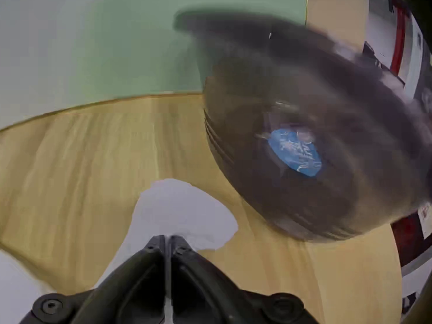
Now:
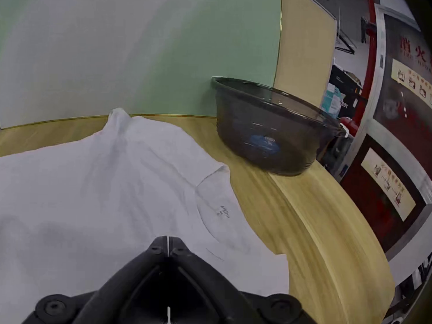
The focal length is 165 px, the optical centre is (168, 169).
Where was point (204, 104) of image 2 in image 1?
[186, 75]
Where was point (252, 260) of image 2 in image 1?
out of view
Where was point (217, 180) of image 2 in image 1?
hidden
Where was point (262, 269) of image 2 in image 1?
out of view
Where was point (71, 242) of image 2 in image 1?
out of view
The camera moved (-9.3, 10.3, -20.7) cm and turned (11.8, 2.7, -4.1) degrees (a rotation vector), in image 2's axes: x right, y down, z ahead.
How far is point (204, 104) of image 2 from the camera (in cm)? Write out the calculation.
Same point in image 1: (186, 75)
Lens distortion: too large to triangulate
Depth by eye ≈ 53.1 cm
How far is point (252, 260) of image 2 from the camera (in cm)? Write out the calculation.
Same point in image 1: out of view, so can't triangulate
Depth by eye ≈ 17.4 cm
